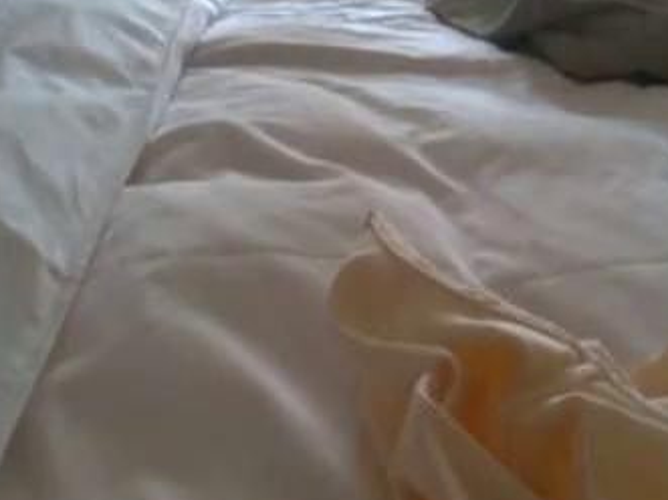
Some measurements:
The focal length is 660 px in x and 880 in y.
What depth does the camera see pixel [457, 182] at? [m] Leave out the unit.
0.566
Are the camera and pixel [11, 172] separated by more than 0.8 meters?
No.
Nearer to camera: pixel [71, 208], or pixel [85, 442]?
pixel [85, 442]
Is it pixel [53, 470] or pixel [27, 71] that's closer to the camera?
pixel [53, 470]
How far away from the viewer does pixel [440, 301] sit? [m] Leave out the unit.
0.290
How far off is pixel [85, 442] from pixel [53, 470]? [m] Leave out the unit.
0.017
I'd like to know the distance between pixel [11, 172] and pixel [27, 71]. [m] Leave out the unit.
0.176
